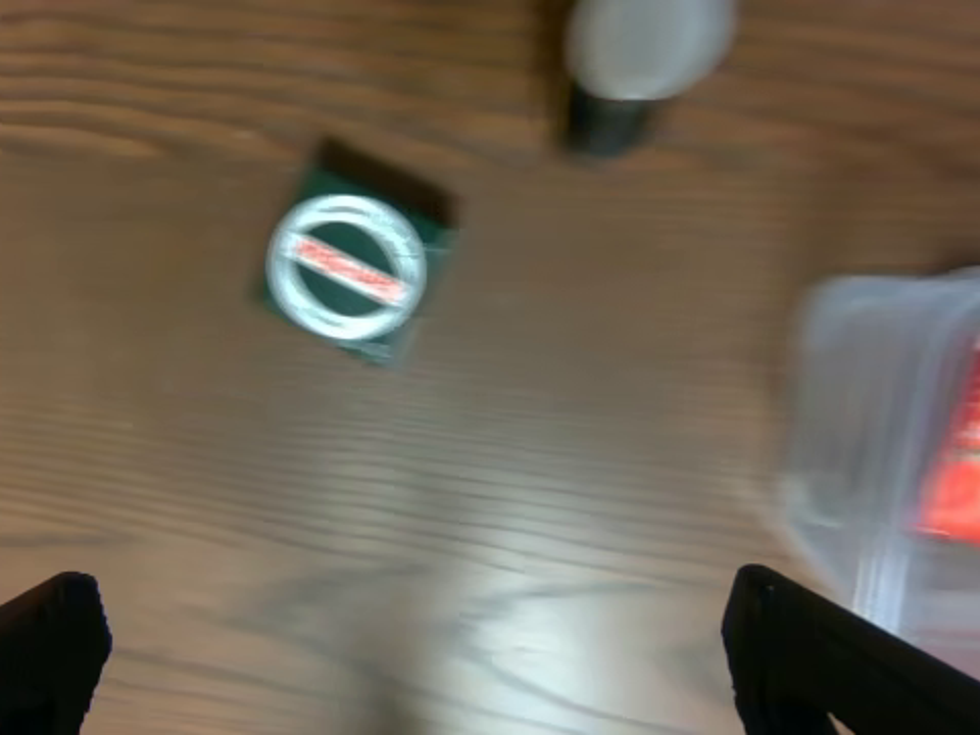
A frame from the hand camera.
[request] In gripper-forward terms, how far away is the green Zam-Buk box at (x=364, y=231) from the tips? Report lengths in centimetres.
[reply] 18.0 centimetres from the fingertips.
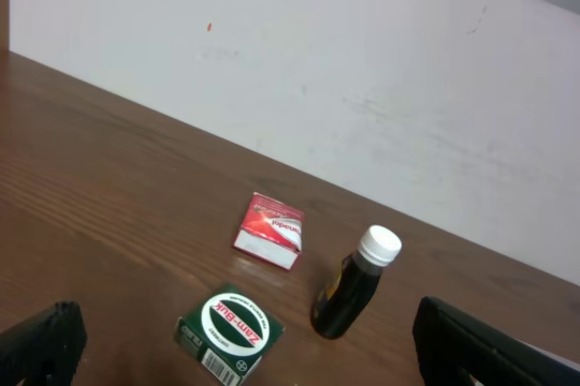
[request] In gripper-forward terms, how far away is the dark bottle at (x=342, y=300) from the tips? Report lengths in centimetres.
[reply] 15.9 centimetres from the fingertips.
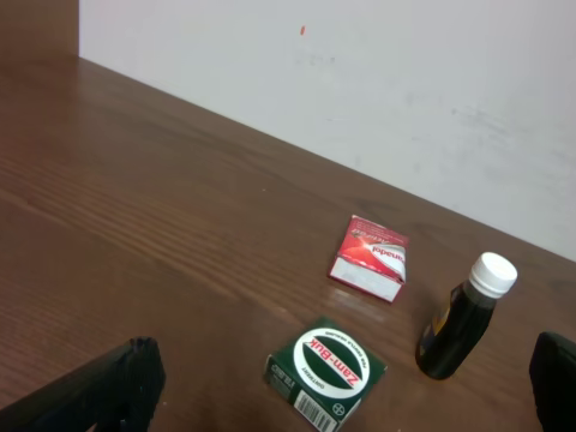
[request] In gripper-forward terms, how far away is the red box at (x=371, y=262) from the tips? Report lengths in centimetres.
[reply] 24.2 centimetres from the fingertips.
